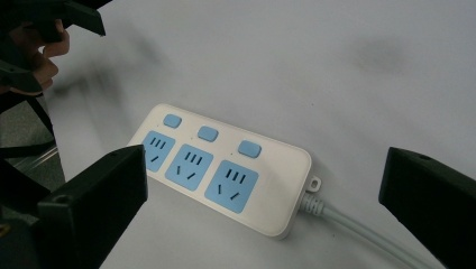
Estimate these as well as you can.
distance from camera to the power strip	19.5 cm
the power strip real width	6.8 cm
